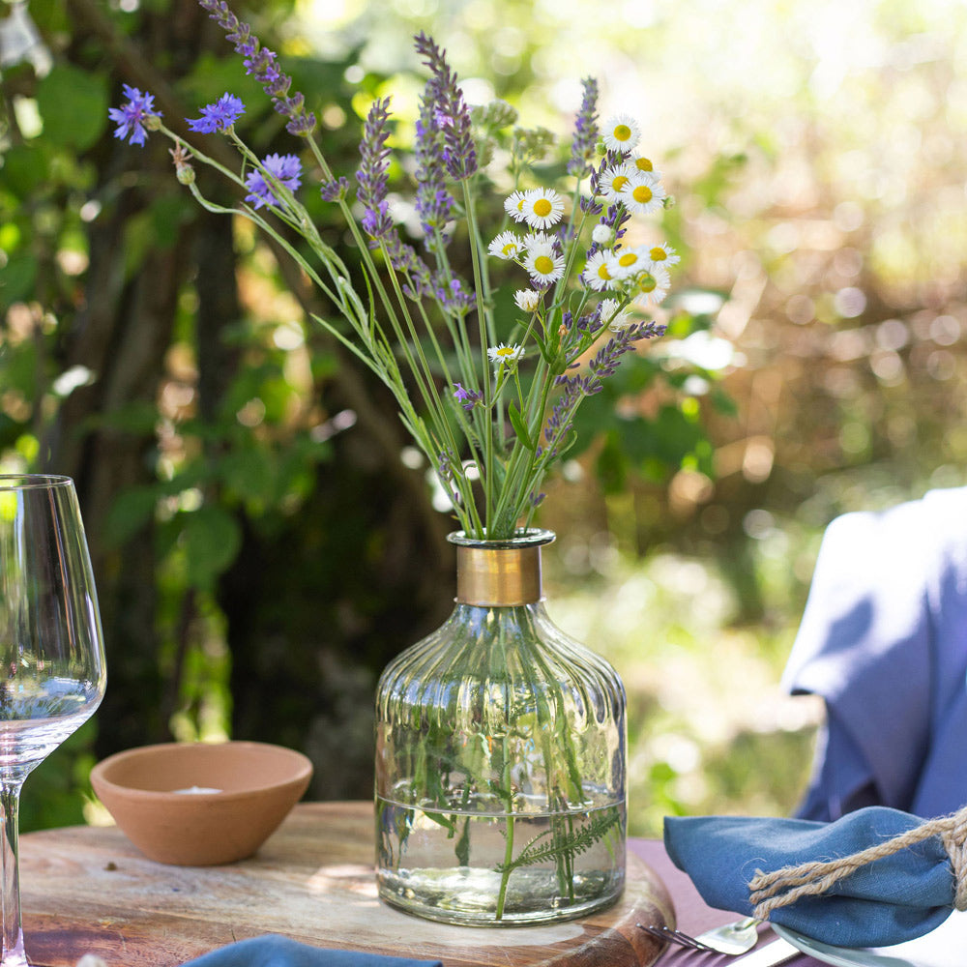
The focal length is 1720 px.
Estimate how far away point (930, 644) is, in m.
0.902
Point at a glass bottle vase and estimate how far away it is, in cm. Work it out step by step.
Location: (501, 756)
Edges: (498, 542), (501, 924)
Size in the image = √((501 − 498)² + (924 − 542)²) = 382 px
Real size ≈ 15.8 cm
Depth = focal length × real size / size in the image = 1720 × 15.8 / 382 = 71.1 cm
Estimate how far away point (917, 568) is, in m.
0.916
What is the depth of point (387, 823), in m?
0.732
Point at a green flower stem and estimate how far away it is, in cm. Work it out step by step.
Location: (483, 360)
Edges: (465, 180), (494, 537)
Size in the image = √((494 − 465)² + (537 − 180)²) = 358 px
Real size ≈ 14.4 cm
Depth = focal length × real size / size in the image = 1720 × 14.4 / 358 = 69.2 cm
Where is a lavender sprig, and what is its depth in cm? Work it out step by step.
Location: (430, 169)
Edges: (430, 78), (434, 245)
Size in the image = √((434 − 430)² + (245 − 78)²) = 167 px
Real size ≈ 6.6 cm
Depth = focal length × real size / size in the image = 1720 × 6.6 / 167 = 68.0 cm
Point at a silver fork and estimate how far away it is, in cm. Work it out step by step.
Location: (713, 937)
Edges: (637, 924), (758, 937)
Size in the image = √((758 − 637)² + (937 − 924)²) = 122 px
Real size ≈ 5.1 cm
Depth = focal length × real size / size in the image = 1720 × 5.1 / 122 = 71.9 cm
